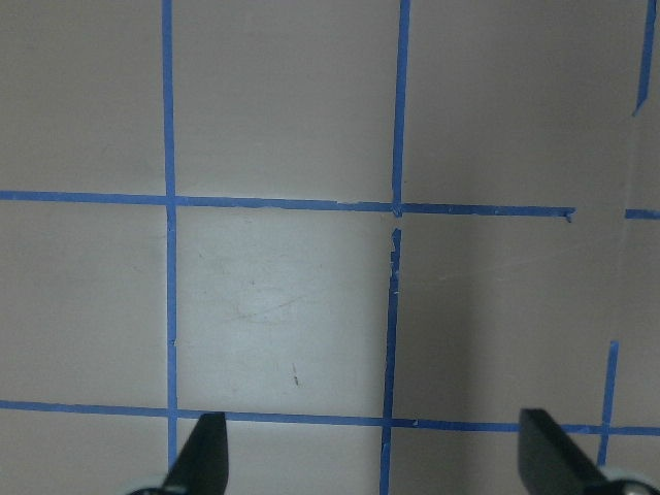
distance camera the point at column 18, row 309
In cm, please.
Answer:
~52.8 cm.
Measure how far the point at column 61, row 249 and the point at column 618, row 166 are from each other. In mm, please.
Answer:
~595 mm.
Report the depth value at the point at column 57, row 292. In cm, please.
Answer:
~52.4 cm.
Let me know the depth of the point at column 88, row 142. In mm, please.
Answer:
~503 mm.
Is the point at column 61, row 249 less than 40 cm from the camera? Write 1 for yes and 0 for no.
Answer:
0
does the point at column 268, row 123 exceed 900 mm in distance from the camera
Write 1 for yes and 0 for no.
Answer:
0
